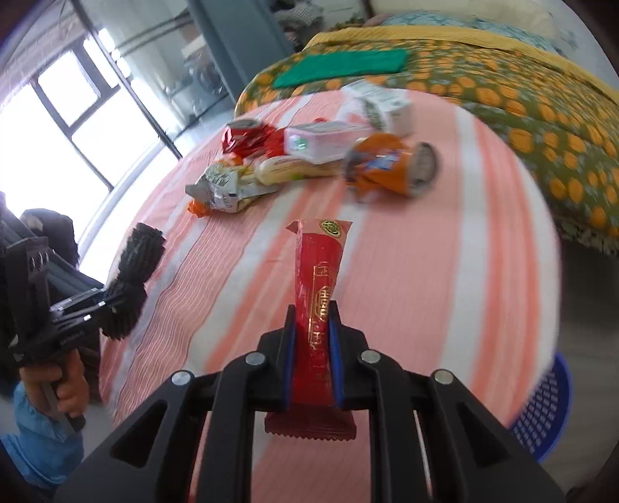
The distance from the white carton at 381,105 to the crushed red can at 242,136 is 188 mm.
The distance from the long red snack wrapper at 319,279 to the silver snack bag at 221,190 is 167 mm.
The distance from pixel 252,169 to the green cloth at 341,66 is 471 mm.
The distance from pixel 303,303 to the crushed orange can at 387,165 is 137 mm.
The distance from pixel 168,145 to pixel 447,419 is 1790 mm.
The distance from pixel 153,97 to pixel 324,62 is 2845 mm.
